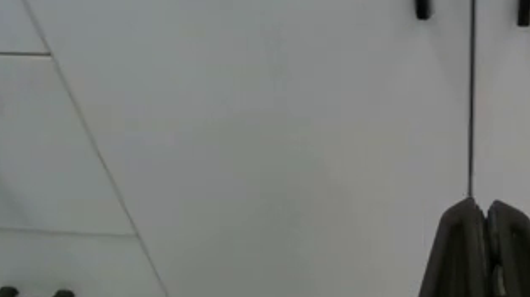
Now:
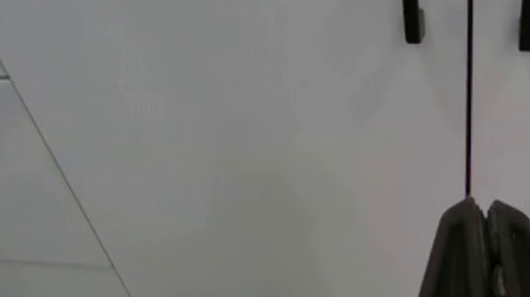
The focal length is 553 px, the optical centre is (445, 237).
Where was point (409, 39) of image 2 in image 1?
[418, 16]
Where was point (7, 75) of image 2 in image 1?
[49, 52]
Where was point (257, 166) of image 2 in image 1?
[276, 137]
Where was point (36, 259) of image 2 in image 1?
[66, 229]
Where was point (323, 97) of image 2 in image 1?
[339, 70]
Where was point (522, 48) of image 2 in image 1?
[520, 24]
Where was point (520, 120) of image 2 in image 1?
[519, 92]
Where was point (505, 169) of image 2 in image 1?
[505, 139]
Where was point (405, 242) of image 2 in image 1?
[413, 209]
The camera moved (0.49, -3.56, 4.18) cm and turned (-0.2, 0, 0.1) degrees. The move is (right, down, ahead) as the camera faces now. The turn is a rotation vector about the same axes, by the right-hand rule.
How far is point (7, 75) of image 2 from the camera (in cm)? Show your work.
In image 1: (49, 52)
Lens distortion: small
Without the rotation = (49, 52) rotated by (0.2, 0, -0.1) degrees = (48, 51)
Disparity in x = 48 − 7 = 41 px
Pixels from centre = 48 − 445 = -397 px
Depth = (focal length × move right − pixels from centre × move ahead) / disparity = (553 × 0.49 − (-397) × 4.18) / 41 = (270.97 − (-1659.46)) / 41 = 1930.43 / 41 = 47.1 cm
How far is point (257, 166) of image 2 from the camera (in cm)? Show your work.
In image 1: (276, 137)
Lens distortion: small
Without the rotation = (276, 137) rotated by (0.2, 0, -0.1) degrees = (276, 135)
Disparity in y = 135 − 166 = -31 px
Pixels from centre = 135 − 237 = -102 px
Depth = (focal length × move down − pixels from centre × move ahead) / disparity = (553 × (-3.56) − (-102) × 4.18) / (-31) = (-1968.68 − (-426.36)) / (-31) = -1542.32 / (-31) = 49.8 cm
